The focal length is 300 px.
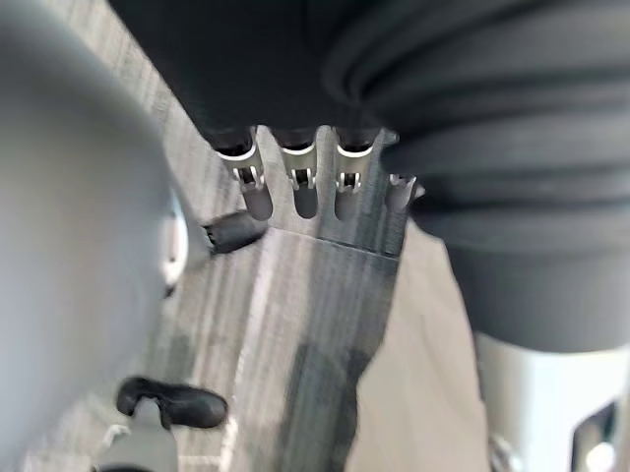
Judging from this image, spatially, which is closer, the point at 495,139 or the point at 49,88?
the point at 495,139

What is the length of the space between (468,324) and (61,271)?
163mm

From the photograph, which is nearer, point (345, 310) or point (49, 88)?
point (49, 88)

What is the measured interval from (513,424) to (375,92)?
78 mm

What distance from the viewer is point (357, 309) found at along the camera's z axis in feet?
2.145

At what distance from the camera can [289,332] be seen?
0.629m

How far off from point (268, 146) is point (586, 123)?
605 mm

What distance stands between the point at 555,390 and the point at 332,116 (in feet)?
0.265

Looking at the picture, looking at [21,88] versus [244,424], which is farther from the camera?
[244,424]

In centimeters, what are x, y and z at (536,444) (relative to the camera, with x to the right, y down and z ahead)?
(4.7, 4.4, 6.5)

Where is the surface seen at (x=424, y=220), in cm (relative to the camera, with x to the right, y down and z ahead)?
(2.2, -0.5, 6.5)

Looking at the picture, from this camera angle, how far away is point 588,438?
6.1cm

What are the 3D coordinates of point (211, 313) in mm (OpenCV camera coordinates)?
(-226, 137, 601)

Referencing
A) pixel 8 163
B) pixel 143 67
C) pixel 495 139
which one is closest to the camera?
pixel 495 139

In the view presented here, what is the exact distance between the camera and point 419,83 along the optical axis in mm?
51

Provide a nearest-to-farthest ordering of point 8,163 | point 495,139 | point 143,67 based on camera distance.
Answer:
point 495,139 → point 8,163 → point 143,67

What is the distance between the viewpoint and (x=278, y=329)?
624 millimetres

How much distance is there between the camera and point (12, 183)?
0.112 meters

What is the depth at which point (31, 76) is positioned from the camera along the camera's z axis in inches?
4.85

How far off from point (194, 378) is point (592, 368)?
675 millimetres

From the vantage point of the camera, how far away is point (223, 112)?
0.270 ft

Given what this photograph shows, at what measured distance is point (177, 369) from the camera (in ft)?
1.955

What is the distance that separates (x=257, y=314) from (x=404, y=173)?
593 mm
